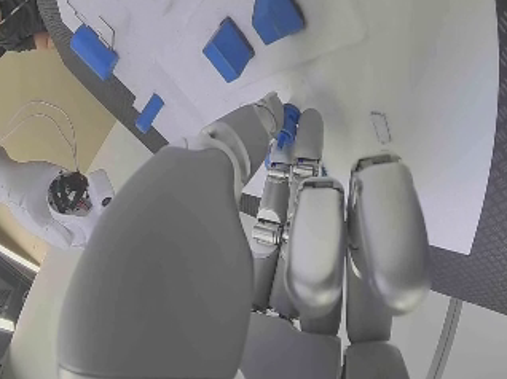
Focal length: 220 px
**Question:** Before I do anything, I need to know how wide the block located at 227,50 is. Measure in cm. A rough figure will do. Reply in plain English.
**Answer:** Close to 2 centimetres.

